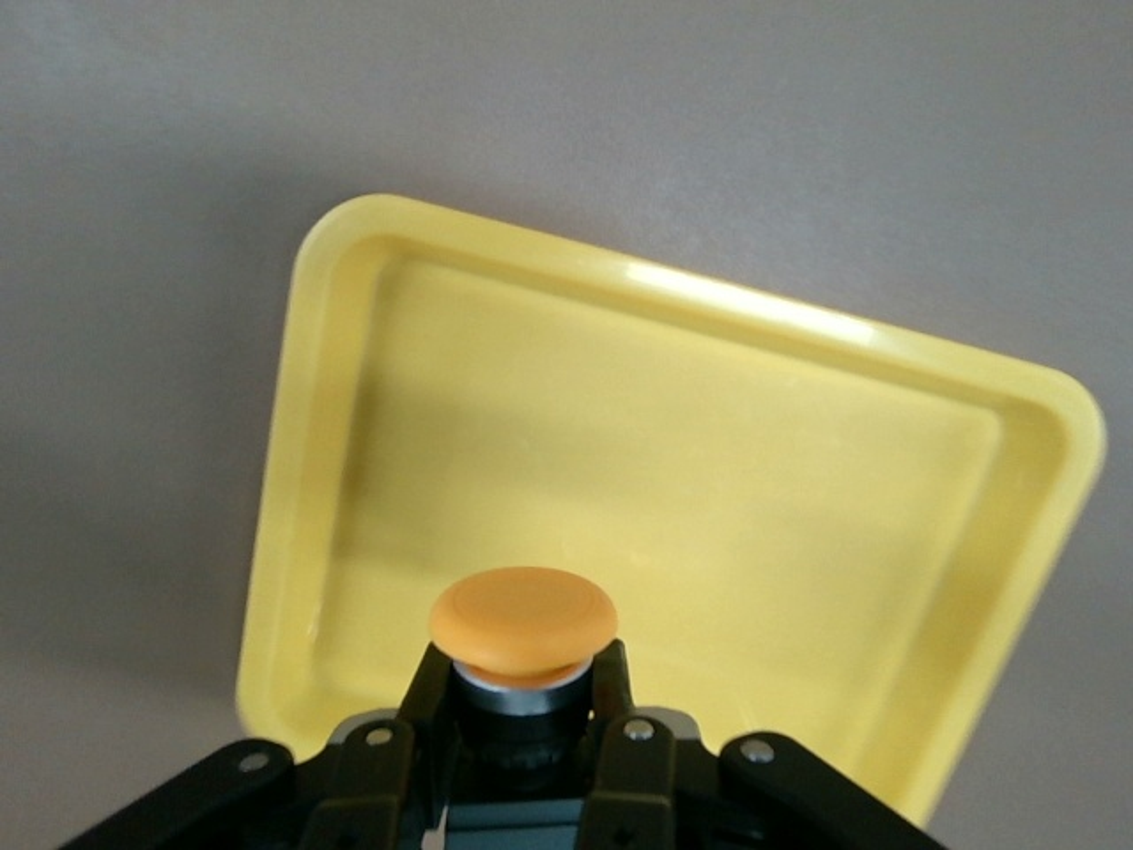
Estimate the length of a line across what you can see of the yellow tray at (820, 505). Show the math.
Real size ≈ 33.4 cm
Opposite edges: (268, 465), (1044, 576)
Size in pixels = √((1044 − 268)² + (576 − 465)²) = 784 px
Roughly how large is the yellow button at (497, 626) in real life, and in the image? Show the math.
Real size ≈ 3.9 cm
Opposite edges: (431, 626), (615, 626)
Size in pixels = 615 − 431 = 184 px
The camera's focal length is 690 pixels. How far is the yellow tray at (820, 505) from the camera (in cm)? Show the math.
Distance from the camera = focal length × real size / size in pixels = 690 × 33.4 / 784 = 29.4 cm
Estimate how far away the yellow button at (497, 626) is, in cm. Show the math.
Distance from the camera = focal length × real size / size in pixels = 690 × 3.9 / 184 = 14.6 cm
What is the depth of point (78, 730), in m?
0.343
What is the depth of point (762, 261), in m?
0.281
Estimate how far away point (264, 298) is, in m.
0.287
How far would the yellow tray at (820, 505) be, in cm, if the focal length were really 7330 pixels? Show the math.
Distance from the camera = focal length × real size / size in pixels = 7330 × 33.4 / 784 = 312.3 cm
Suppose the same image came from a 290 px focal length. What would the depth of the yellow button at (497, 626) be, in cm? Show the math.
Distance from the camera = focal length × real size / size in pixels = 290 × 3.9 / 184 = 6.1 cm
